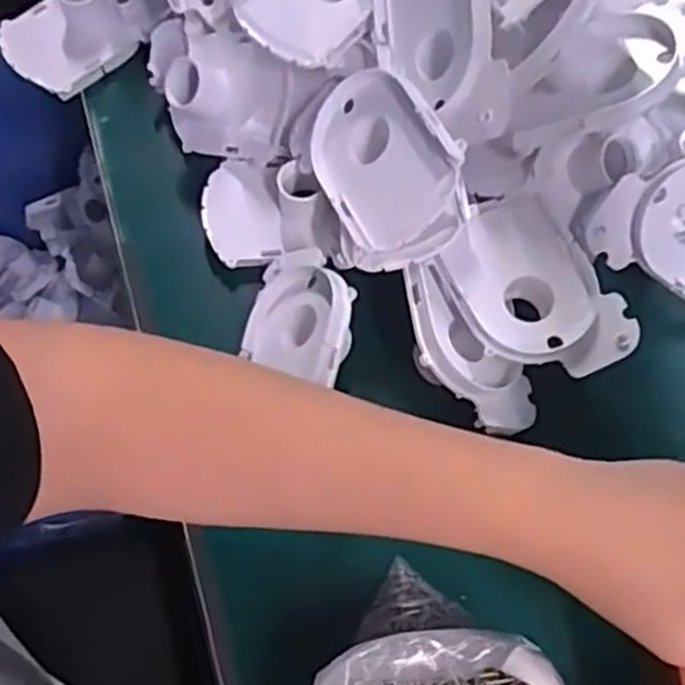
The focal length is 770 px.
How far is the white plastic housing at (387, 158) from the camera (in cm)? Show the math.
Endpoints: (344, 78), (432, 254)
Actual size: about 9.6 cm
Size in pixels = sqrt((432 - 344)^2 + (254 - 78)^2) = 197 px
Distance = focal length * actual size / size in pixels = 770 * 9.6 / 197 = 37.5 cm
